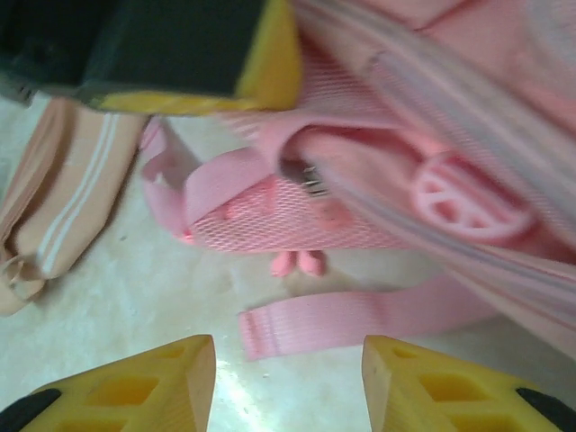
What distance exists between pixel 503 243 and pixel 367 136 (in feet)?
0.17

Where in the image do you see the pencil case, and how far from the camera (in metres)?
(63, 216), 0.270 metres

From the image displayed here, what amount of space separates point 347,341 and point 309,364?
23 mm

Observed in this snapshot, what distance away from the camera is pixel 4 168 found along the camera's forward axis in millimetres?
369

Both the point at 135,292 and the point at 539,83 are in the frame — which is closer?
the point at 539,83

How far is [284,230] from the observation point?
18.1 centimetres

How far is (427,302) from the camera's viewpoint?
162 mm

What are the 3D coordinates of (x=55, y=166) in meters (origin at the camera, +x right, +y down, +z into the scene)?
(-0.201, -0.046, 0.303)

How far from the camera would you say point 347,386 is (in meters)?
0.16

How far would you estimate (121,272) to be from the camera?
0.25 metres

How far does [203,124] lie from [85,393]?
0.23 metres

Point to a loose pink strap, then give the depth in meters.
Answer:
[360,315], 0.172 meters

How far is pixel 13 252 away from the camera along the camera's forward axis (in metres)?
0.28

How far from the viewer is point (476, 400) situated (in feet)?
0.22

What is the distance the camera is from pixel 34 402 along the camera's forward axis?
0.196 feet

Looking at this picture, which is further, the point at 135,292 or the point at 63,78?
the point at 135,292

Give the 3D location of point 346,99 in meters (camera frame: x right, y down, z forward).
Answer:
(0.020, -0.042, 0.124)

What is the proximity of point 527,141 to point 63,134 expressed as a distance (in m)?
0.34
